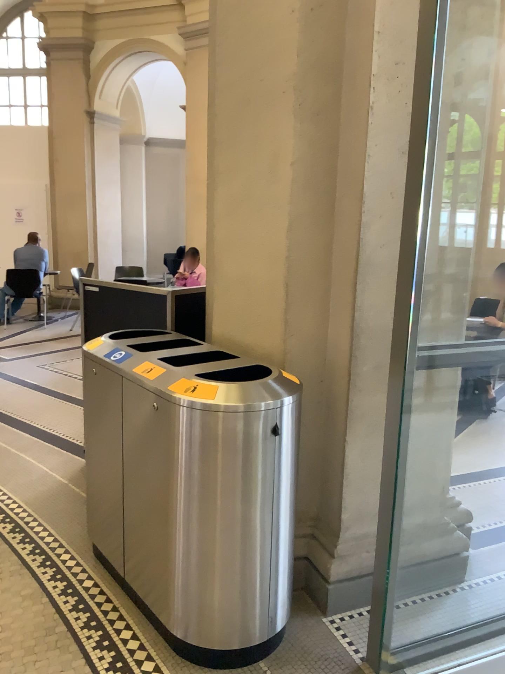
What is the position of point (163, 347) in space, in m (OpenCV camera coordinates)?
(-0.39, 0.05, 2.41)

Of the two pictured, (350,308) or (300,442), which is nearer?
(350,308)

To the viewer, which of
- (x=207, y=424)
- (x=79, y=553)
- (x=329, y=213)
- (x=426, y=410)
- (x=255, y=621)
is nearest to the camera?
(x=207, y=424)

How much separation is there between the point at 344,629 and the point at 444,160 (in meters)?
1.86

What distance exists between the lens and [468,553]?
2.71 m

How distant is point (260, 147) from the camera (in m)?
2.30

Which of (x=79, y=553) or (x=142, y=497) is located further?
(x=79, y=553)

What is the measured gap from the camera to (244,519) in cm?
185

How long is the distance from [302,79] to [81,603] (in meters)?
2.23

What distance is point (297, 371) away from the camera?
92.4 inches

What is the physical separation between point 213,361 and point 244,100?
1089mm

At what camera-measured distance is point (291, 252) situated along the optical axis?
2.23 metres

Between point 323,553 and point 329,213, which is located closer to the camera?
point 329,213

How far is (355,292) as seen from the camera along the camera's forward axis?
84.9 inches

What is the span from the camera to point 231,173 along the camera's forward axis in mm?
2461

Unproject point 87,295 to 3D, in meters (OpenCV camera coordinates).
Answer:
(-0.98, -0.24, 3.30)

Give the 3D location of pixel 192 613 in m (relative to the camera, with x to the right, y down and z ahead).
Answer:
(-0.21, 0.96, 1.94)

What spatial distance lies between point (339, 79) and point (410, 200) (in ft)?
2.46

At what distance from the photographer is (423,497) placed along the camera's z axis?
248 cm

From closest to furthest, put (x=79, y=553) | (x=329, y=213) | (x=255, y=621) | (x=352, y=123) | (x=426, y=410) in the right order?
(x=255, y=621) → (x=352, y=123) → (x=329, y=213) → (x=426, y=410) → (x=79, y=553)

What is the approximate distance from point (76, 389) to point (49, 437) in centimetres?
103

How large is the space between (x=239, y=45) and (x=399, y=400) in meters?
1.60

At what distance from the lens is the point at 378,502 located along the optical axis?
76.2 inches
